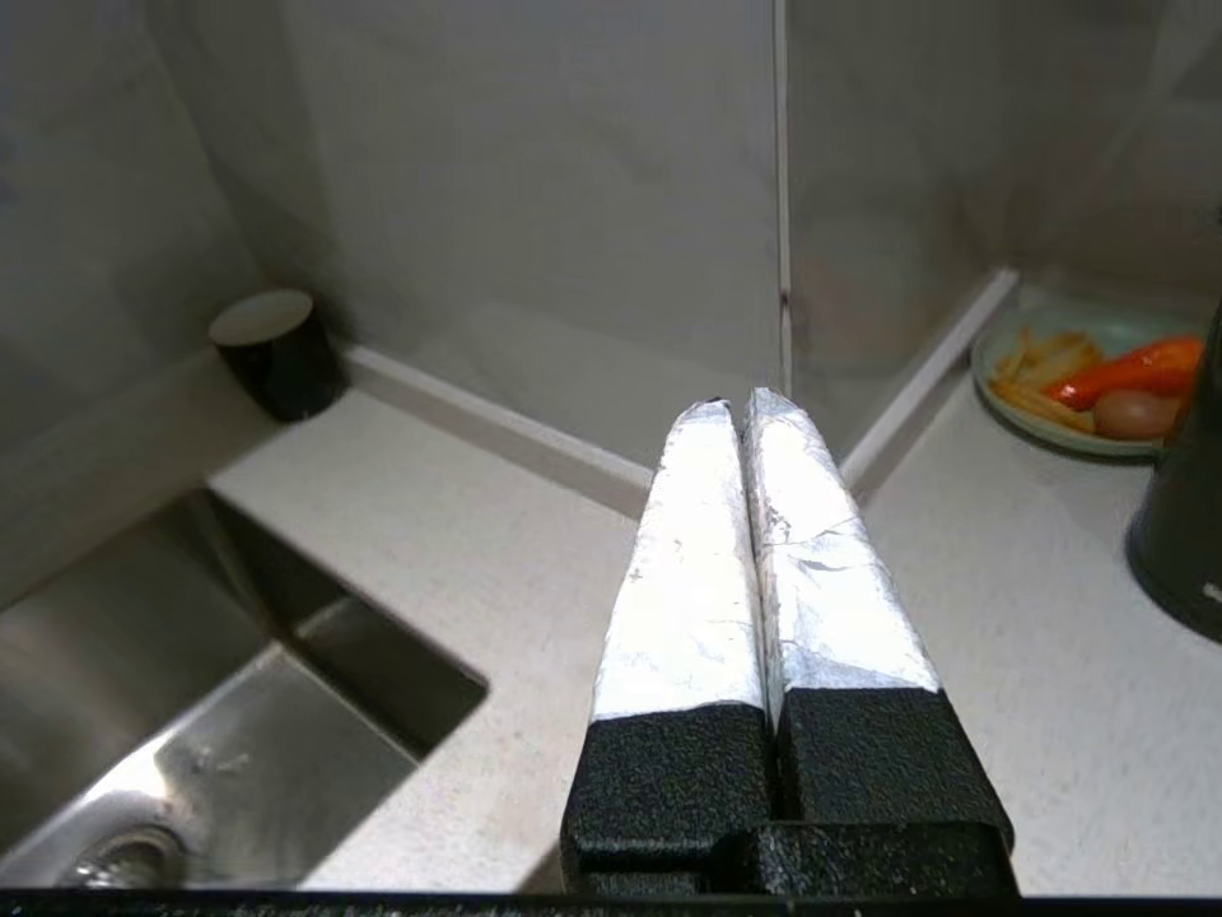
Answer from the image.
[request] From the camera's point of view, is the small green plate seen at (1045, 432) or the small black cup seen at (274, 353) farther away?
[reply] The small black cup
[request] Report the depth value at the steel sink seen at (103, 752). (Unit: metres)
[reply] 0.749 metres
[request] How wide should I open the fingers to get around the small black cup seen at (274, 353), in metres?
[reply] 0.087 metres
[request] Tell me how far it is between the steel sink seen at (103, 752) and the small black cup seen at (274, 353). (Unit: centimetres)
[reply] 39.7 centimetres
